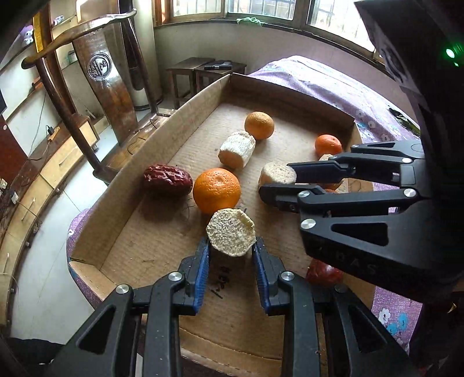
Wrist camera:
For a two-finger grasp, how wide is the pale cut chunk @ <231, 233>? 1.2 inches.
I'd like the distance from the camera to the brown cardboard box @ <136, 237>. 5.1 inches.
